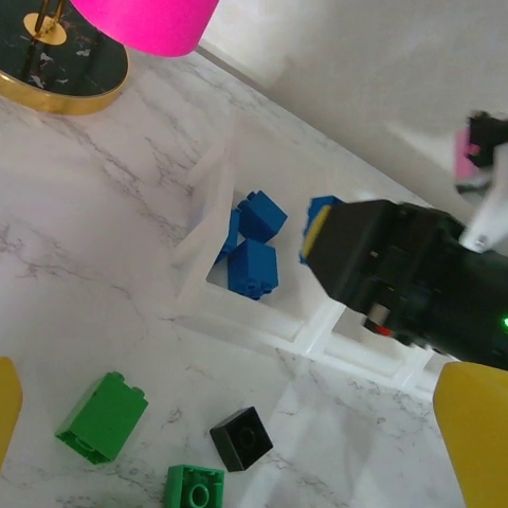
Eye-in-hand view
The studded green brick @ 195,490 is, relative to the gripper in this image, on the left.
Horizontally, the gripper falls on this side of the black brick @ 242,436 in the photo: left
